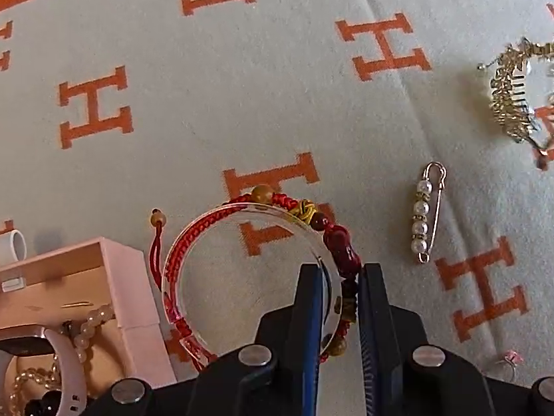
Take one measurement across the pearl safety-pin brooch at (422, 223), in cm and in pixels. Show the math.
Real span ≈ 5.3 cm
Endpoints: (416, 259), (435, 161)
Span in the image = √((435 - 416)² + (259 - 161)²) = 100 px
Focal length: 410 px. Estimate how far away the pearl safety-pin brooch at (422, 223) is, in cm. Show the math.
Distance from the camera = focal length · real span / span in the image = 410 · 5.3 / 100 = 21.7 cm
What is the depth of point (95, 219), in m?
0.185
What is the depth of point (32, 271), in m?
0.143
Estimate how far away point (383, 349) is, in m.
0.080
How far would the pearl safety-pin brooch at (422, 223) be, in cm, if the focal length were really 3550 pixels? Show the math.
Distance from the camera = focal length · real span / span in the image = 3550 · 5.3 / 100 = 188.2 cm
